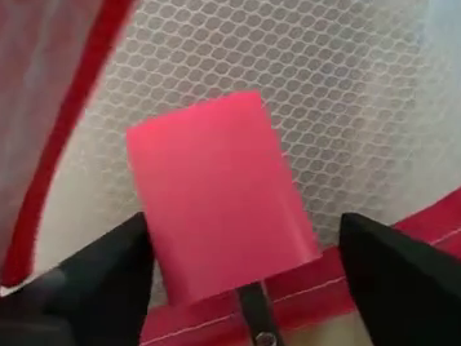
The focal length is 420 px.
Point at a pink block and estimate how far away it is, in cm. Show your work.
Location: (230, 230)
Edges: (189, 107), (247, 283)
Span in the image = √((247 - 189)² + (283 - 107)²) = 185 px
Real span ≈ 3.9 cm
Distance from the camera = focal length × real span / span in the image = 420 × 3.9 / 185 = 8.9 cm
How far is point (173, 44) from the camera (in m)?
0.133
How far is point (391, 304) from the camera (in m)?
0.081
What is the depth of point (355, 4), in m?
0.132
